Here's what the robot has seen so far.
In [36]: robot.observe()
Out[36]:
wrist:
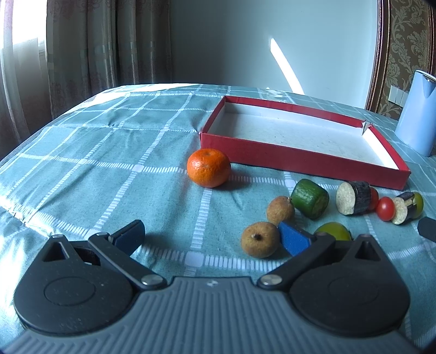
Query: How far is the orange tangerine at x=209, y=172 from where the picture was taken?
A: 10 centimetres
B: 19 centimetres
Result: B
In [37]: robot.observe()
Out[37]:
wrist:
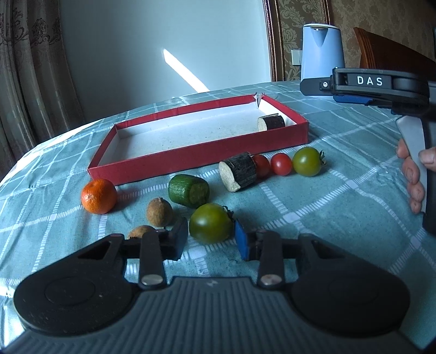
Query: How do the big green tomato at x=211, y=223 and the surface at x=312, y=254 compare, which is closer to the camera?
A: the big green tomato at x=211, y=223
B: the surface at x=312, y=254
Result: B
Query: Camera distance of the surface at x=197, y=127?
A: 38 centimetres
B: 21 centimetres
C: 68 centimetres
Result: A
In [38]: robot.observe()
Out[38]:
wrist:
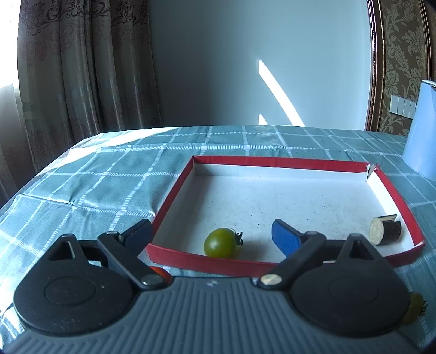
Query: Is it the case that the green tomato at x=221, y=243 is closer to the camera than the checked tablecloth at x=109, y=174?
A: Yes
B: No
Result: A
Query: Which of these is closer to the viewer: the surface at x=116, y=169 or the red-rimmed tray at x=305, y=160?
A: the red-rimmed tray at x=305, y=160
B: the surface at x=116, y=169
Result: A
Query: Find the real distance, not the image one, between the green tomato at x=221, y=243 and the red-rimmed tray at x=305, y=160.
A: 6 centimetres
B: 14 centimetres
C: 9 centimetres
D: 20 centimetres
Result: D
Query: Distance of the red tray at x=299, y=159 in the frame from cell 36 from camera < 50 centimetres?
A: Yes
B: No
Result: A
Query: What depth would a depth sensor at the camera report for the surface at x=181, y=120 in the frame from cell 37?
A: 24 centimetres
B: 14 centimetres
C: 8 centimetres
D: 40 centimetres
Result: D
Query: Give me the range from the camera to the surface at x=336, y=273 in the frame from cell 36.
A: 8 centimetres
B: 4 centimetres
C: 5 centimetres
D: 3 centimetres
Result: C
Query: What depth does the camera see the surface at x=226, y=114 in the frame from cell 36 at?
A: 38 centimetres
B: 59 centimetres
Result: A
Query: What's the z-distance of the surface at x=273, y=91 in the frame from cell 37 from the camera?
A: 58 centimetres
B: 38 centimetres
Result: A
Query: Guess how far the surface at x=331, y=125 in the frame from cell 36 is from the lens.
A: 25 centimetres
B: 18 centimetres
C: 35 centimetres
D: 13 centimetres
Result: C
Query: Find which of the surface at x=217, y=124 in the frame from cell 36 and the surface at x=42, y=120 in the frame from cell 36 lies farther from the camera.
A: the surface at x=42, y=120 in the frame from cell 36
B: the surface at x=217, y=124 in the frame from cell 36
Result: A
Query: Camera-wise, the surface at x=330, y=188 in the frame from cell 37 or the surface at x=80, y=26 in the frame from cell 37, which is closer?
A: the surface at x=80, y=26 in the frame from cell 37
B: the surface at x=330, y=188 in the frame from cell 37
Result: B
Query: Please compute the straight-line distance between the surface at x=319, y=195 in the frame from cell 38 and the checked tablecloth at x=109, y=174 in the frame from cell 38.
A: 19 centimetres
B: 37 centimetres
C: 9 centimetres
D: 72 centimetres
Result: B
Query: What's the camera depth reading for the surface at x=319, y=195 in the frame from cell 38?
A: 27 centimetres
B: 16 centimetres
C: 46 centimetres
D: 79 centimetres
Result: A
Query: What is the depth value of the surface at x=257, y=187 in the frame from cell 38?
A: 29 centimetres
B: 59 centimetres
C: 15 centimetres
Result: A
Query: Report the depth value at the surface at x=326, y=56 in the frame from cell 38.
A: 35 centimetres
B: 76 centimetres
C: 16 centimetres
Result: B
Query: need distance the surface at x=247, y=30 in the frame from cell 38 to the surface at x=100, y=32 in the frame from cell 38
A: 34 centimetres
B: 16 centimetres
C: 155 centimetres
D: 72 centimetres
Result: D
